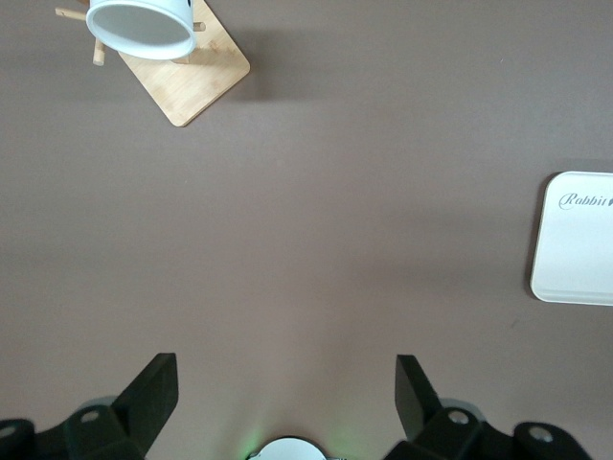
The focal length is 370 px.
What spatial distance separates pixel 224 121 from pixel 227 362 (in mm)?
438

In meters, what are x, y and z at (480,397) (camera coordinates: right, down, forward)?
(0.316, 0.302, 0.682)

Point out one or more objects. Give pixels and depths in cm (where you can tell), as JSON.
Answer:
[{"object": "cup", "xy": [142, 27]}, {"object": "tray", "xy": [579, 241], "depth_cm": 61.7}]

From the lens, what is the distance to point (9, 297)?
0.70 meters

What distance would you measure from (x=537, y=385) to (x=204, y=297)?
629 mm

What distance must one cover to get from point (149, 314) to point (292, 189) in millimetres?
357

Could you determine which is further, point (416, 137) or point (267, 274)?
point (267, 274)

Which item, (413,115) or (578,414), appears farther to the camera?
(578,414)

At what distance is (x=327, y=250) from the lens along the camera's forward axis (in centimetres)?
64.7

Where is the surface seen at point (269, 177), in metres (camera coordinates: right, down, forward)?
(-0.068, -0.095, 0.630)

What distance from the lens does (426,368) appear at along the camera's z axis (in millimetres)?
678

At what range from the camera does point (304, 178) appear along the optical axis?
626mm

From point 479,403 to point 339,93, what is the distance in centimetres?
61.1

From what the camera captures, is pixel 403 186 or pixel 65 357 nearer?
pixel 403 186

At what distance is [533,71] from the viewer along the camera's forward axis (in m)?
0.57

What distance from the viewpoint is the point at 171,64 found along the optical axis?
59.7 centimetres

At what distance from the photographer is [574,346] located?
65.3 centimetres

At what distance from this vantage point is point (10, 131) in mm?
640
